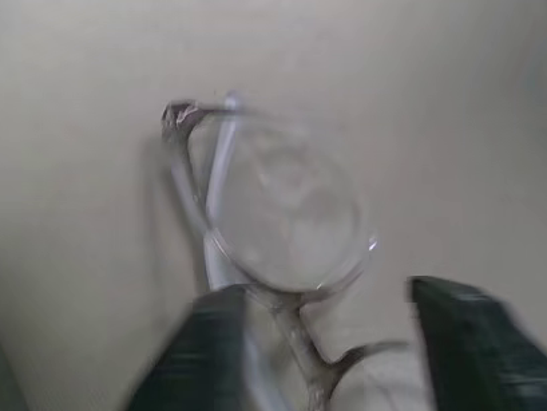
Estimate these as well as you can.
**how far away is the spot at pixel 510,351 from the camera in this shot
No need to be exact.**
About 3 inches.

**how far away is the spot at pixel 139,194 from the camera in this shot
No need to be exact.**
About 6 inches.

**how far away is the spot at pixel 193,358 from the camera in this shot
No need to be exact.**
About 3 inches.

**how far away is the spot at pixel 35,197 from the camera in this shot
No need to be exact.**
About 5 inches.

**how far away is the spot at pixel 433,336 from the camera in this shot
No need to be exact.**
About 4 inches.

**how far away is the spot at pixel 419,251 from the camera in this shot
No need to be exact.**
About 5 inches.

